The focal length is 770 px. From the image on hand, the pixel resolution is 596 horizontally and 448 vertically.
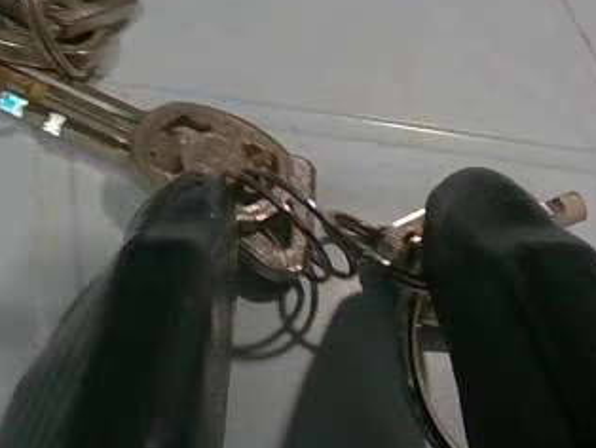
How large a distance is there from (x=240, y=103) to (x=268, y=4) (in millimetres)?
28

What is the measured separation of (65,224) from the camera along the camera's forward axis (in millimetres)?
108

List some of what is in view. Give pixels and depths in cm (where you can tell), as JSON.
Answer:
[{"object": "rings", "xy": [302, 242]}, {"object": "keys", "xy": [27, 23], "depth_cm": 11.5}]

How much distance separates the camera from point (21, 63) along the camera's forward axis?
0.114 meters

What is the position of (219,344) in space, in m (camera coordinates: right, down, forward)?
(-0.009, 0.013, 0.084)

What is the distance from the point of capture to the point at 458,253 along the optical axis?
0.096 metres

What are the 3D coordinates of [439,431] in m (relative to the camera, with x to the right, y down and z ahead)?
(0.018, 0.026, 0.101)

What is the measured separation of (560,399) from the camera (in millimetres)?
65

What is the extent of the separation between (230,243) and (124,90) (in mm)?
37

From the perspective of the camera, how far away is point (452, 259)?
0.099 m

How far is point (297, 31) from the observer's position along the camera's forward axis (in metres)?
0.144

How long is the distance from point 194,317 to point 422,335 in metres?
0.063

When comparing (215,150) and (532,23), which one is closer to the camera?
(215,150)

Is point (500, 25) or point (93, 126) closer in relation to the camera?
point (93, 126)

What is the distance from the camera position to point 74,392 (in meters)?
0.063

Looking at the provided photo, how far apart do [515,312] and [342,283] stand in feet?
0.194

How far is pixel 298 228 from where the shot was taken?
0.123 m
